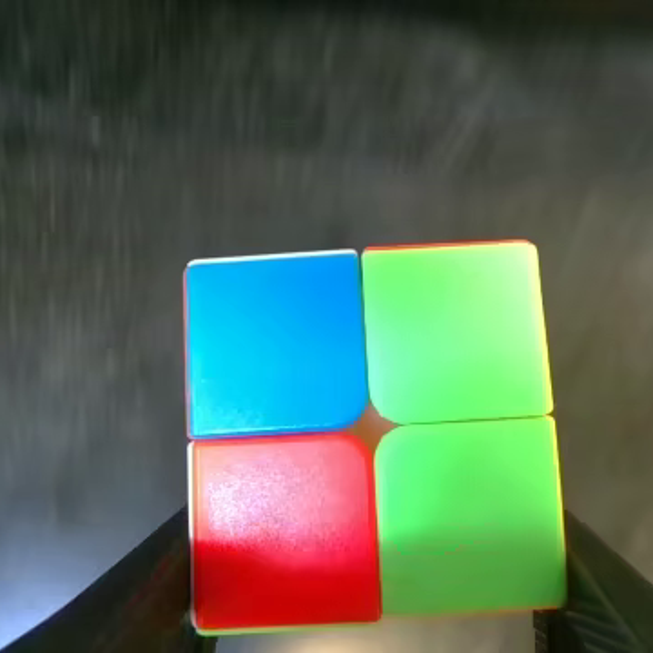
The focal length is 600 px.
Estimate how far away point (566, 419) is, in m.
0.22
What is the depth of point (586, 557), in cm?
7.5
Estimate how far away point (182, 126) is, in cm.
22.6
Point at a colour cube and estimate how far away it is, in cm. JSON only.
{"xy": [365, 519], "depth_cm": 7.7}
